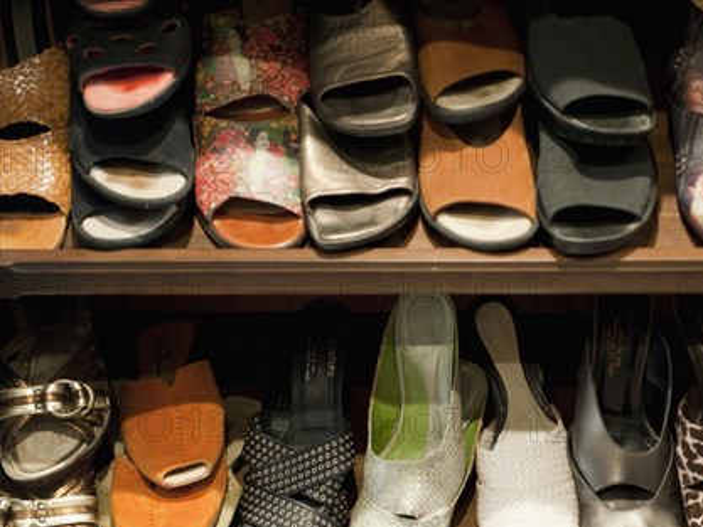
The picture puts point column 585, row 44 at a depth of 1.33 m.
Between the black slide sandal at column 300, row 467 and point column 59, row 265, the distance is 0.28 m.
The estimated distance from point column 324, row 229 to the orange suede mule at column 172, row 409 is 0.28 m.
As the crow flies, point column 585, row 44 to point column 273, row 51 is 0.26 m.
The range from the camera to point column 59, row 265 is 1.31 m.
